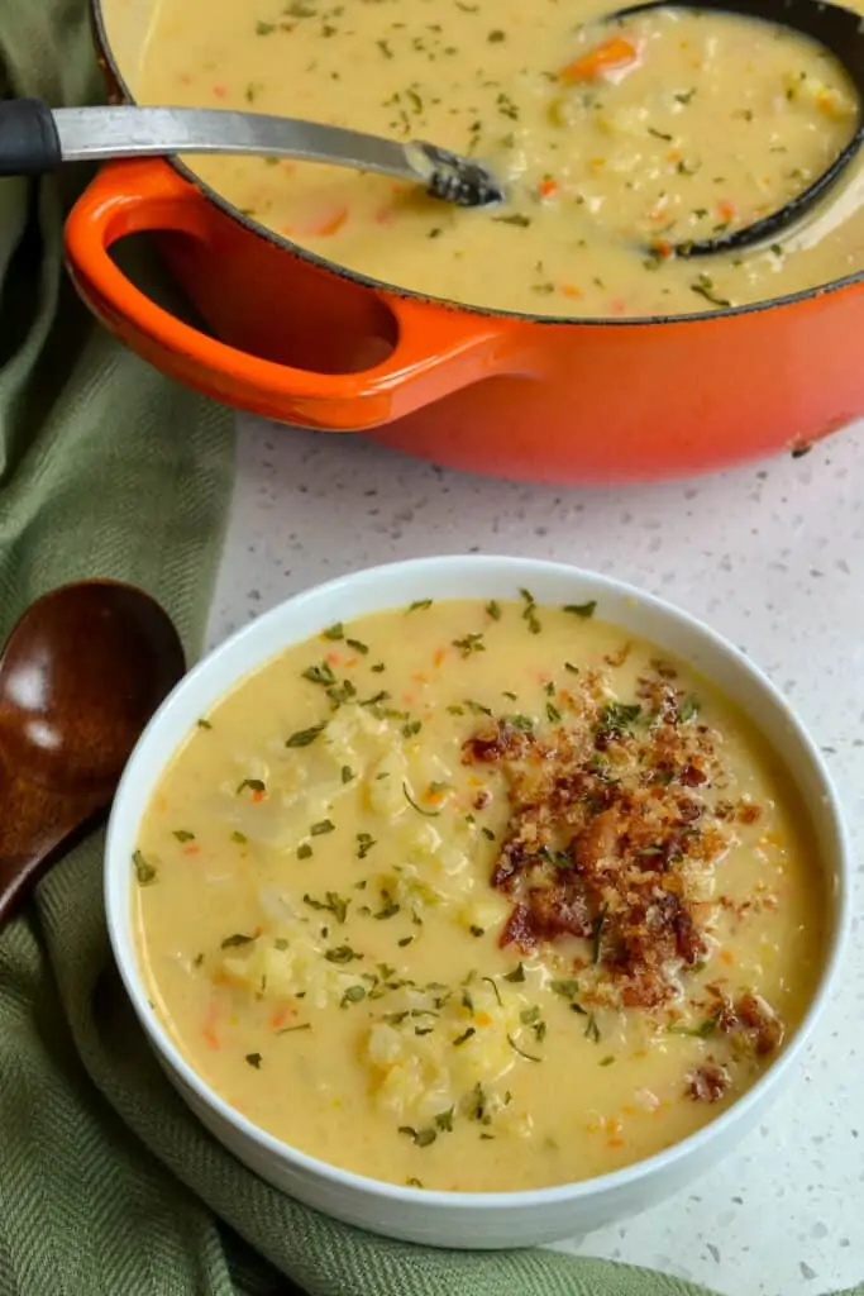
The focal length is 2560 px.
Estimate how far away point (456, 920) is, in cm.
53.6
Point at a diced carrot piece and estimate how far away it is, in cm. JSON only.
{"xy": [601, 60], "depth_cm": 67.6}
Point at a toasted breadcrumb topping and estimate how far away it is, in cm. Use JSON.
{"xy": [623, 852], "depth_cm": 54.6}
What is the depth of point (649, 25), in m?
0.695
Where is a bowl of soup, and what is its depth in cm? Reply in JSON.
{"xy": [478, 899], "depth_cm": 54.0}
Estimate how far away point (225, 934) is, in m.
0.538
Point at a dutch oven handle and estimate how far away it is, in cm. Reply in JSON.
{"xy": [240, 373], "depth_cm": 55.7}
